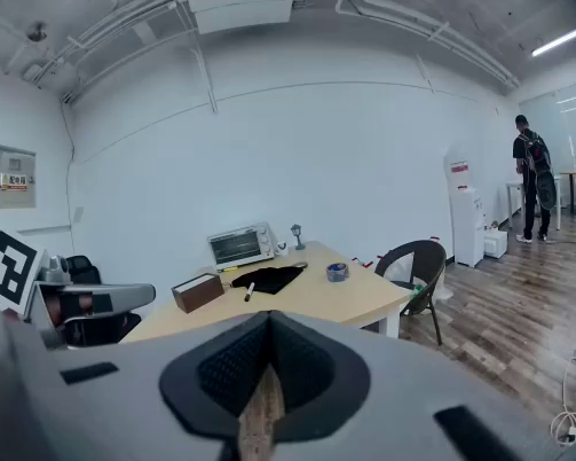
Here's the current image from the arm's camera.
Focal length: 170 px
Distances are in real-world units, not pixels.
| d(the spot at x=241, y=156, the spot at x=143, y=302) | 139 cm |
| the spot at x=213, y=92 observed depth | 124 cm |
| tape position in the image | x=336, y=272 |
